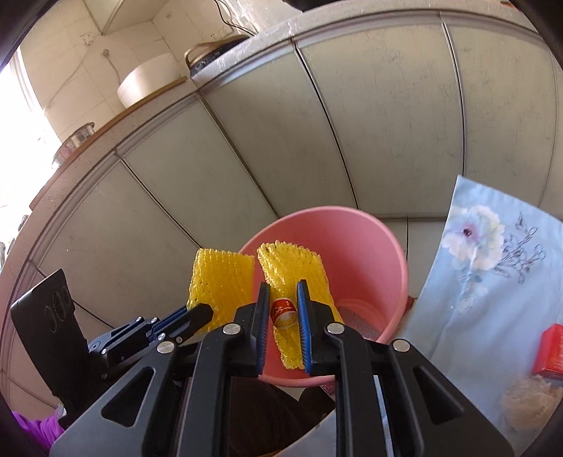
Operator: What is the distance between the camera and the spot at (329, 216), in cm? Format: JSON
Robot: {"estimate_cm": 28.7}
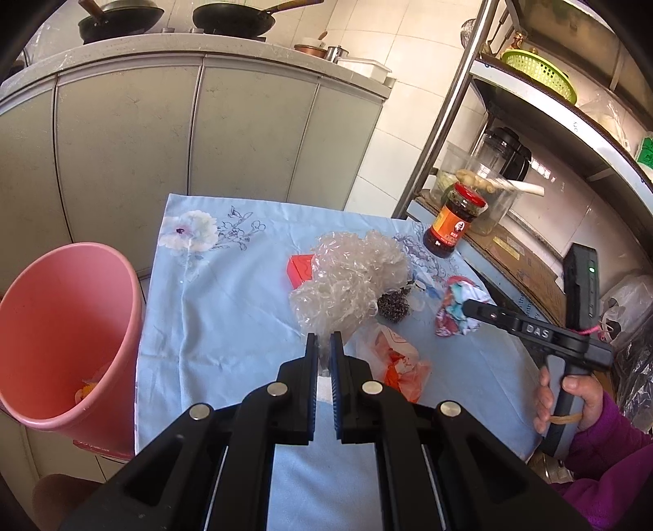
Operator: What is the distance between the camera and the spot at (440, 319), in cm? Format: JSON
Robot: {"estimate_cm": 25.8}
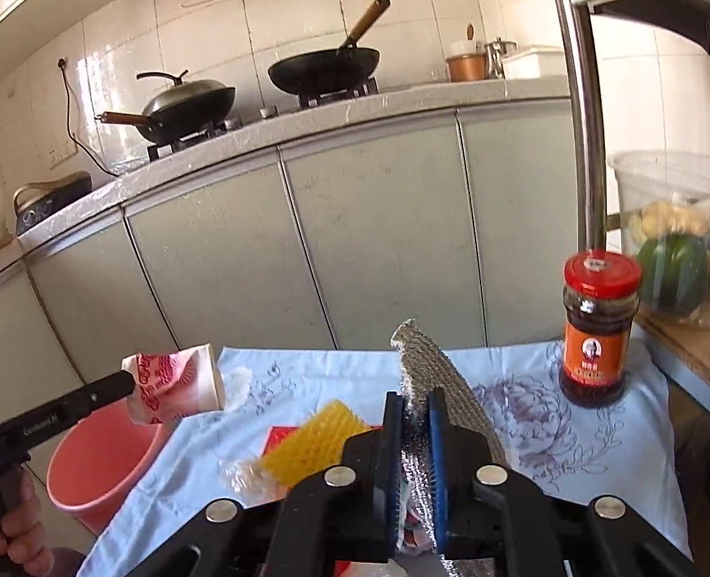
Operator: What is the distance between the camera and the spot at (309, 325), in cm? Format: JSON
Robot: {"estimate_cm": 93.4}
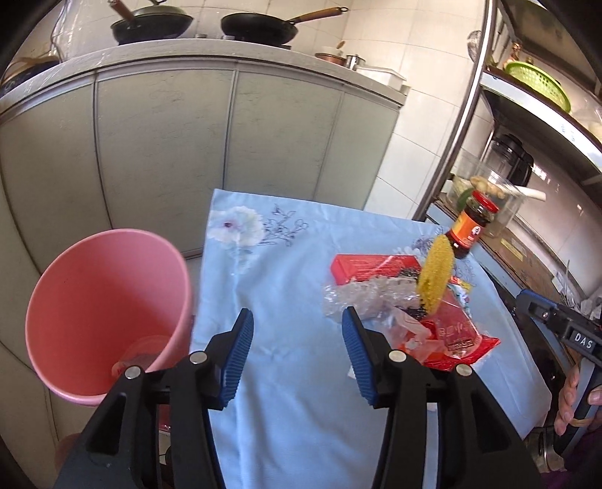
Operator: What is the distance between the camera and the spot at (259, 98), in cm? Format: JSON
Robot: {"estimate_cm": 56.6}
